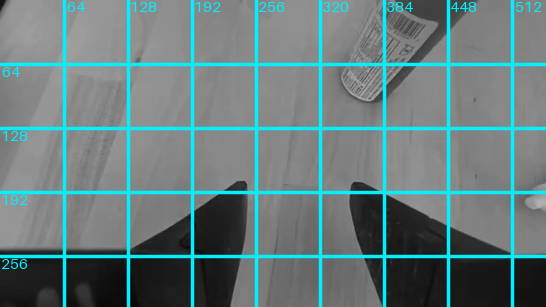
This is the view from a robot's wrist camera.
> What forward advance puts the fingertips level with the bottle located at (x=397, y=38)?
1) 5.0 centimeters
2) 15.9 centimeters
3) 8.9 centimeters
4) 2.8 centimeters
4)
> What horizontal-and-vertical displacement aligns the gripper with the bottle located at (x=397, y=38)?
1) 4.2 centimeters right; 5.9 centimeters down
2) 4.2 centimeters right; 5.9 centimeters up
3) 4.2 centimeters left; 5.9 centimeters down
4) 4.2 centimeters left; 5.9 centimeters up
2)
